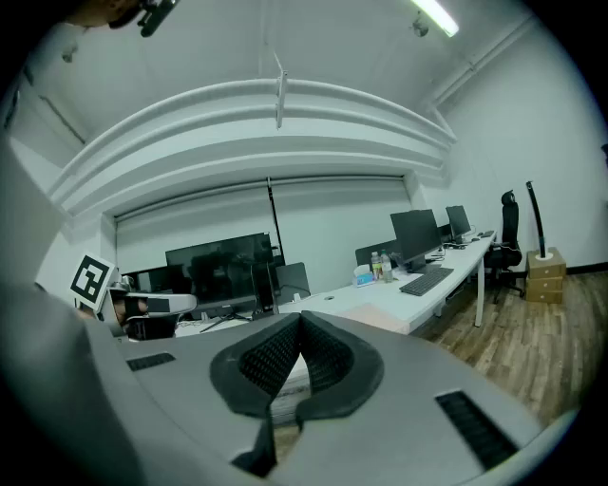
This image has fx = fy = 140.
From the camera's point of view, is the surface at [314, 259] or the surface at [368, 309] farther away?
The surface at [314, 259]
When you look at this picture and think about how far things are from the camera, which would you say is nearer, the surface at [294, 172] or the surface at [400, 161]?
The surface at [294, 172]
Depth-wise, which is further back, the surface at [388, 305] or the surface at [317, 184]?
The surface at [317, 184]
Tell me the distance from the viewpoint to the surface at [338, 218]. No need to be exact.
About 4 feet
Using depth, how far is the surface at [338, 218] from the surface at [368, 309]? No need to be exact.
About 3 feet
